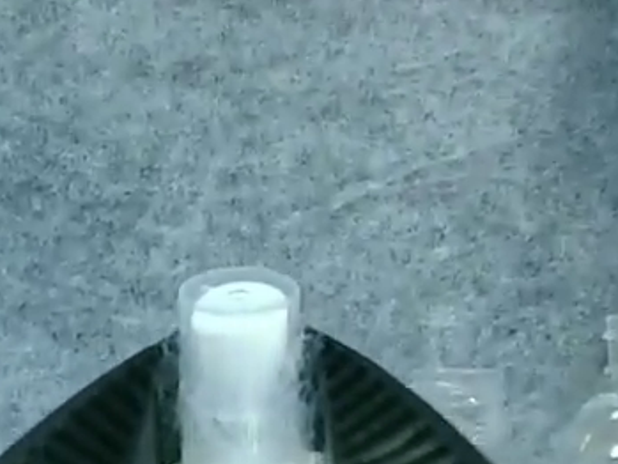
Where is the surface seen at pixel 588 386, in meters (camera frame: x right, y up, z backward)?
(0.062, -0.035, -0.185)

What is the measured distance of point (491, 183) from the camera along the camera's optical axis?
0.189 m

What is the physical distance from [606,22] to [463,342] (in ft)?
0.273

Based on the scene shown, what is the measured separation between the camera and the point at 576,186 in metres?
0.191

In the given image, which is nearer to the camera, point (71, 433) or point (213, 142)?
point (71, 433)

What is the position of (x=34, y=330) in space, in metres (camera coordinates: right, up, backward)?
(-0.061, -0.022, -0.173)

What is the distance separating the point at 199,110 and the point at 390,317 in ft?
0.212

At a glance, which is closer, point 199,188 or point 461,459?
point 461,459

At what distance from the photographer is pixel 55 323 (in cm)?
17.4

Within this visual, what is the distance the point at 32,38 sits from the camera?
0.182 m

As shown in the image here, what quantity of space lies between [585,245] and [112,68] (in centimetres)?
11.6

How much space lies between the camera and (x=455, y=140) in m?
0.190

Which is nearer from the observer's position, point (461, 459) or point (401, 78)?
point (461, 459)

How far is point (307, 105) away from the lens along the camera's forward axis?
18.7cm

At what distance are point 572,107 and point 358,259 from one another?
0.062 meters

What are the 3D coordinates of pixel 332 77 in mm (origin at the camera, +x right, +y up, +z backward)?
(5, 36, -188)

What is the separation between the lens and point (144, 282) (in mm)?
178

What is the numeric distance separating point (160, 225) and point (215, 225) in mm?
13

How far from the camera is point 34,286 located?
0.573ft

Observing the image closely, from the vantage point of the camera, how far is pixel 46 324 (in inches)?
6.85

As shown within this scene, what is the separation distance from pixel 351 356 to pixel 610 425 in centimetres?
8.6
